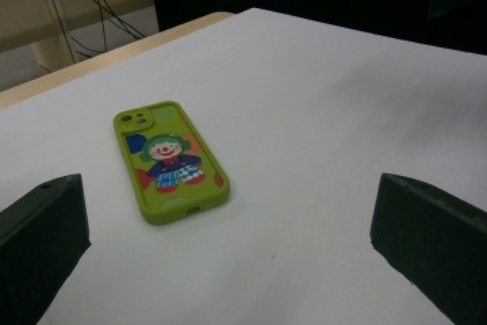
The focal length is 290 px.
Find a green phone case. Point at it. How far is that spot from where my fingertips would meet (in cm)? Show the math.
Where the fingertips would meet: at (230, 182), depth ≈ 11.4 cm
Green phone case: at (180, 182), depth ≈ 25.5 cm
Ahead = object depth − fingertip depth = 25.5 − 11.4 = 14.1 cm
Right of the fingertips ≈ -3.1 cm
Down from the fingertips ≈ 0.9 cm
Distance = √(ahead² + right² + down²) = √(14.1² + (-3.1)² + 0.9²) = 14.5 cm
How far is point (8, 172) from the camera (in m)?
0.287
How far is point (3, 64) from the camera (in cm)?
205.5
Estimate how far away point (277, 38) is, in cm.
48.9
